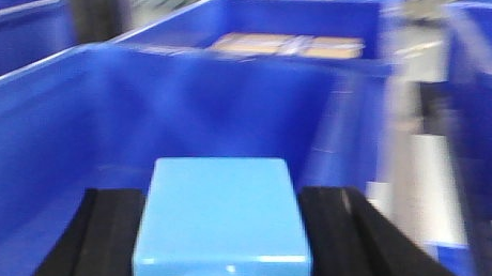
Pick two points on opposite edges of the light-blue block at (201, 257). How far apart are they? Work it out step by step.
Physical span ≈ 3.1 cm
Edges: (134, 257), (310, 257)
Apparent span = 310 - 134 = 176 px
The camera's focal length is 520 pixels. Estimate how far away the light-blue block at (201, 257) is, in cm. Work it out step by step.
Distance from the camera = focal length * physical span / apparent span = 520 * 3.1 / 176 = 9.2 cm
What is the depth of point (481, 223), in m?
0.584
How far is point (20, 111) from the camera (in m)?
0.515
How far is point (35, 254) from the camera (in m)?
0.503
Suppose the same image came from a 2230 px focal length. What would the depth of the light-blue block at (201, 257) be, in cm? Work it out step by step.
Distance from the camera = focal length * physical span / apparent span = 2230 * 3.1 / 176 = 39.3 cm
